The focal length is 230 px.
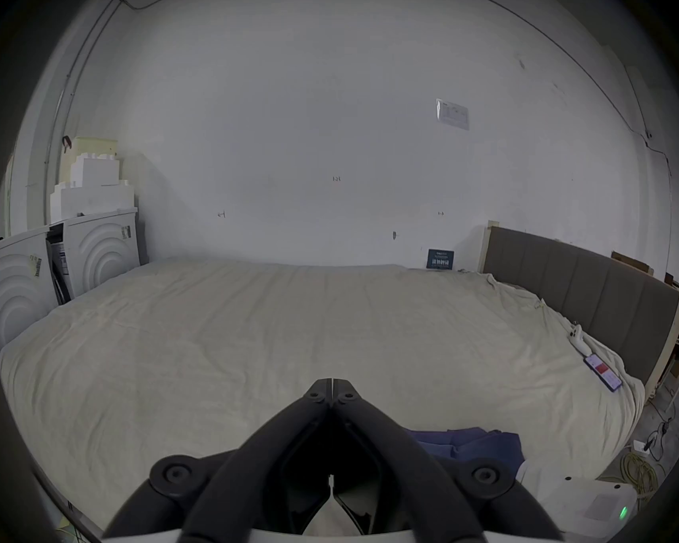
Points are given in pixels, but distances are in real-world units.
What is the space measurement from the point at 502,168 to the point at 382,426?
166.4cm

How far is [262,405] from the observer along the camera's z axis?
306 millimetres

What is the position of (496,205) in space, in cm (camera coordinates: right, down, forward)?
(101.2, -43.4, 119.6)

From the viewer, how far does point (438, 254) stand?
4.169 ft

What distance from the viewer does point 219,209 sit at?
1143 mm

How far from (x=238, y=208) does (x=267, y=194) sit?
183 millimetres

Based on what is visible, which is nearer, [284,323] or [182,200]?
[284,323]

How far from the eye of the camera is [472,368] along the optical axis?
1.360 feet

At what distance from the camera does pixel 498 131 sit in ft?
3.469

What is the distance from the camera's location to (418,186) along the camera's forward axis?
116.1 cm

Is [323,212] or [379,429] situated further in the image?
[323,212]

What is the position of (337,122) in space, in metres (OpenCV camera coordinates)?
(-0.003, -0.800, 1.048)

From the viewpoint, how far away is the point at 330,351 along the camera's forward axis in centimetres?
46.4

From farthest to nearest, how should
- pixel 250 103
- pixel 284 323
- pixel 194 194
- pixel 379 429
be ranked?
1. pixel 194 194
2. pixel 250 103
3. pixel 284 323
4. pixel 379 429

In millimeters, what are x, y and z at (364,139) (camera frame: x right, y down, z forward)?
(135, -710, 1081)

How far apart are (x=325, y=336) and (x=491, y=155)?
57.92 inches

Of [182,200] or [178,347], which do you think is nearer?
[178,347]

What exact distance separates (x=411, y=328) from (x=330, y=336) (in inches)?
8.84

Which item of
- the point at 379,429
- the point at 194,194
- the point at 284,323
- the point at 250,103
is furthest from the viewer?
the point at 194,194

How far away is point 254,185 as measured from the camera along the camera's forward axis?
1121 mm

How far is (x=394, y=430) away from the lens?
0.211 feet

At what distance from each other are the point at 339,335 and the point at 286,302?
0.234 m

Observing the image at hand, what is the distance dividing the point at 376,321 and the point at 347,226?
717 mm
